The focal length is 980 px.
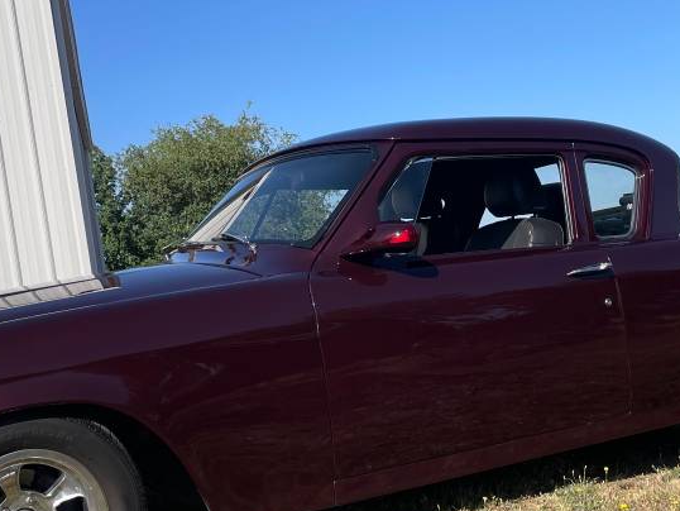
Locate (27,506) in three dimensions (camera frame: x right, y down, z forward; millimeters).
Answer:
(-1003, 807, 3138)

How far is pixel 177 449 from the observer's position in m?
3.23

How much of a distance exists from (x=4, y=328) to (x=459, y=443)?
167 centimetres

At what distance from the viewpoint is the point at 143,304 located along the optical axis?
3336 mm

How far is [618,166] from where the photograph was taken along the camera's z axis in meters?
4.35

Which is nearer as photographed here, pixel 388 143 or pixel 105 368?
pixel 105 368

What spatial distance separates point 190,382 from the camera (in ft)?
10.7

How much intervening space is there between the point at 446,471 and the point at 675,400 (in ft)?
3.82

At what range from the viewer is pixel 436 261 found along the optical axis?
148 inches

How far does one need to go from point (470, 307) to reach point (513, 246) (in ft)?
1.37

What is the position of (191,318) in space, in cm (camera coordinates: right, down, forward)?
(-50, 21, 334)

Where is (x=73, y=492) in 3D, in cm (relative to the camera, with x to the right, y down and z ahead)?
(-87, 78, 320)

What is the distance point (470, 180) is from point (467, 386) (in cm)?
95

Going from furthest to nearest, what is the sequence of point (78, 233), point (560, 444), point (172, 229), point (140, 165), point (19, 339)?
1. point (140, 165)
2. point (172, 229)
3. point (78, 233)
4. point (560, 444)
5. point (19, 339)

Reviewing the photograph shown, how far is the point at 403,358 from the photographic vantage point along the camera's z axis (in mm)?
3548

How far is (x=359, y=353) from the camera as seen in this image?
11.4 ft

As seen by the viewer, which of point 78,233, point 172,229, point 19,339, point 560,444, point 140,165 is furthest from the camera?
point 140,165

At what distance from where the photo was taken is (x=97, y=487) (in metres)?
3.21

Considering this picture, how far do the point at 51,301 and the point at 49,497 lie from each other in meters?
0.68

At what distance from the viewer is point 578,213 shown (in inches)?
164

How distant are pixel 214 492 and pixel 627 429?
1795 mm

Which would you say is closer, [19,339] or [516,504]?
[19,339]

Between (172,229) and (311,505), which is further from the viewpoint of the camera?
(172,229)
